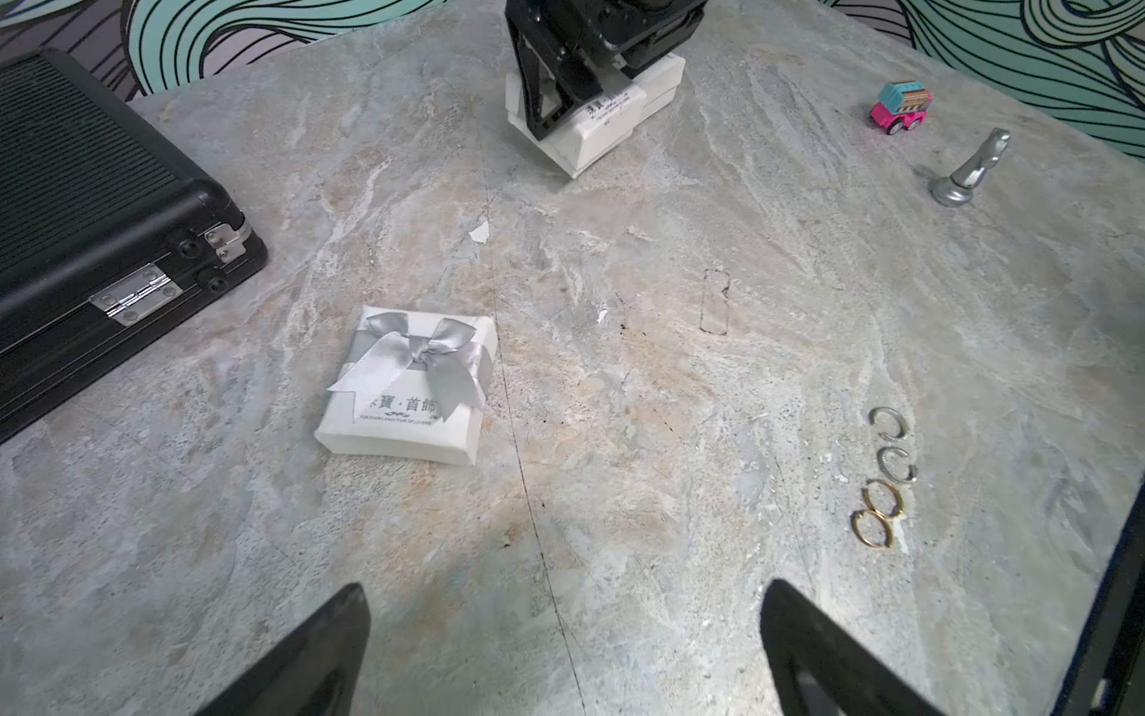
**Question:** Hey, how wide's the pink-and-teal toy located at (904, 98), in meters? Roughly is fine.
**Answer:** 0.05 m

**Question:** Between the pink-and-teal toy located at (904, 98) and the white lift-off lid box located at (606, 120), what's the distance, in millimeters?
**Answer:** 295 mm

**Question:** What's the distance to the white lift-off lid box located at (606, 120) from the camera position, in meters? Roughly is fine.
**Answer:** 0.29 m

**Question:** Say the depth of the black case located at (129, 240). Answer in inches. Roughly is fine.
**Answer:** 8 in

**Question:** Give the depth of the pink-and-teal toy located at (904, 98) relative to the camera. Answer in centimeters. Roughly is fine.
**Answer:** 36 cm

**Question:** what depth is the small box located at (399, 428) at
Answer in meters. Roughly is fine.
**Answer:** 0.19 m

